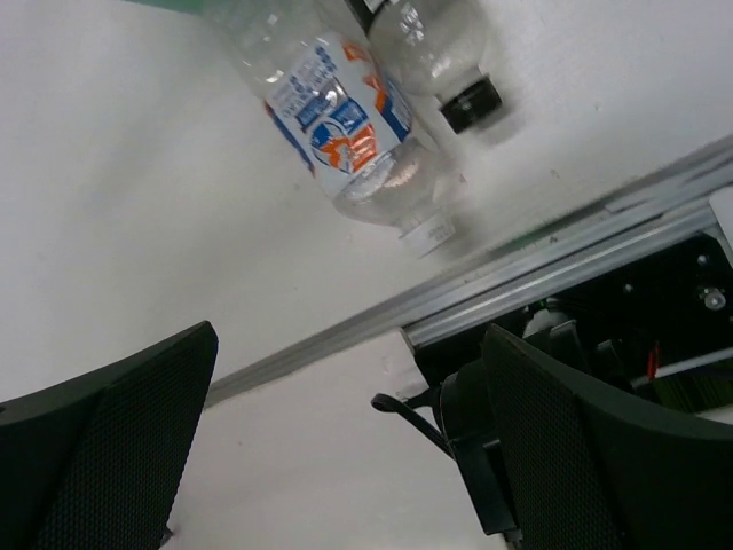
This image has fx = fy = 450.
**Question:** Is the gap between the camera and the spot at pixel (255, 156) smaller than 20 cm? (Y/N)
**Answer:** N

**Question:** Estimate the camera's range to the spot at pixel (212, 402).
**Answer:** Close to 44.8 cm.

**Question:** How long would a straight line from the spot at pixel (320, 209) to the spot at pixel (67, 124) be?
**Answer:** approx 26.0 cm

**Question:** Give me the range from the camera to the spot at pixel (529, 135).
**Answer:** I'd say 26.5 cm.

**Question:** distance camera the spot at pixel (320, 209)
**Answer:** 33.3 cm from the camera.

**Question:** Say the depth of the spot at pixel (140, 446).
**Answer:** It's about 10.3 cm away.

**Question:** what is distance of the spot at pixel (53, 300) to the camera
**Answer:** Roughly 49.1 cm from the viewpoint.

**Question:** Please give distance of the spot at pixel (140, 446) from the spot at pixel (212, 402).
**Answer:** About 37.0 cm.

